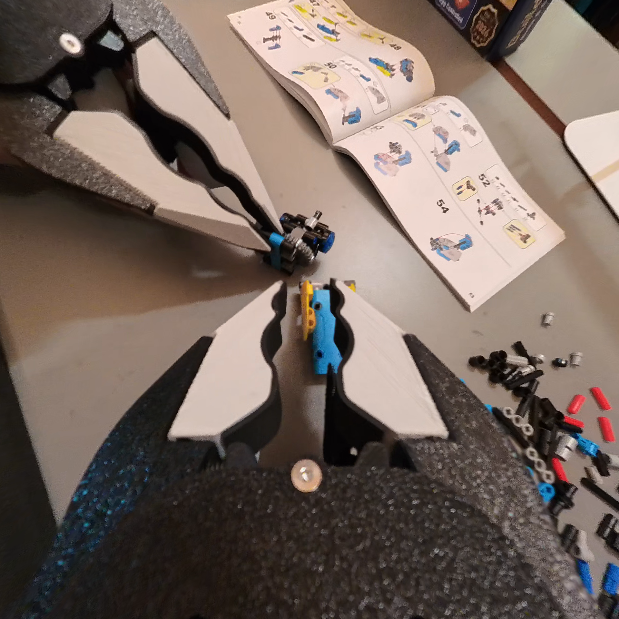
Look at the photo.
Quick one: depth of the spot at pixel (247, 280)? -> Somewhere near 191 millimetres.
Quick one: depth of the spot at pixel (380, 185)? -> Somewhere near 214 millimetres.
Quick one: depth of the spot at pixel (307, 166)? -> Somewhere near 225 millimetres.
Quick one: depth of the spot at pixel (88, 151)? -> Somewhere near 107 millimetres.
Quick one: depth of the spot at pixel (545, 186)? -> Somewhere near 246 millimetres.
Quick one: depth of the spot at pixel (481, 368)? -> Somewhere near 191 millimetres.
